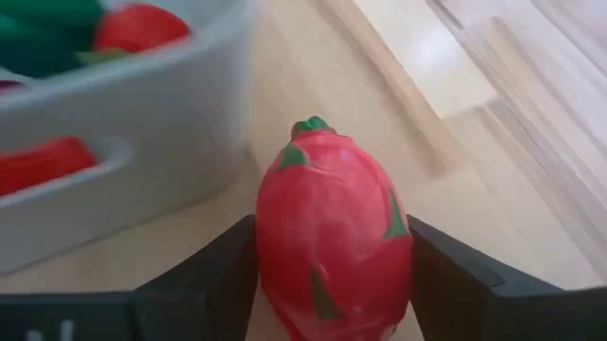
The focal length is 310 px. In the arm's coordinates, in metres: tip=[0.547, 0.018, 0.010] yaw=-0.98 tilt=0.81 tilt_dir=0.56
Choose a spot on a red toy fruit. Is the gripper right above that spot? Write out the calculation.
Red toy fruit: at (336, 241)
Spot straight below the gripper: (331, 224)
Gap right in the image ≈ -0.003 m
Gap up in the image ≈ -0.014 m
Image right, in the arm's axes = (cos(yaw), sin(yaw)) = (cos(-0.98), sin(-0.98)) = (0.557, -0.830)
Image up, in the arm's axes = (-sin(yaw), cos(yaw)) = (0.830, 0.557)
Move = gap right * image right + gap up * image up = -0.003 * (0.557, -0.830) + (-0.014) * (0.830, 0.557) = (-0.013, -0.005) m
Goal = tip + move = (0.547, 0.018) + (-0.013, -0.005) = (0.534, 0.013) m
Length of the move = sqrt((-0.013)^2 + (-0.005)^2) = 0.014 m
Lined up (within 0.02 m)? 0.014 < 0.02, so yes
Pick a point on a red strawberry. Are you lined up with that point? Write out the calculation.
Red strawberry: at (22, 167)
Spot straight below the gripper: (331, 224)
Gap right in the image ≈ -0.096 m
Gap up in the image ≈ 0.010 m
Image right, in the arm's axes = (cos(yaw), sin(yaw)) = (cos(-0.98), sin(-0.98)) = (0.557, -0.830)
Image up, in the arm's axes = (-sin(yaw), cos(yaw)) = (0.830, 0.557)
Move = gap right * image right + gap up * image up = -0.096 * (0.557, -0.830) + 0.010 * (0.830, 0.557) = (-0.045, 0.085) m
Goal = tip + move = (0.547, 0.018) + (-0.045, 0.085) = (0.502, 0.103) m
Length of the move = sqrt((-0.045)^2 + 0.085^2) = 0.096 m
Lined up (within 0.02 m)? 0.096 >= 0.02, so no
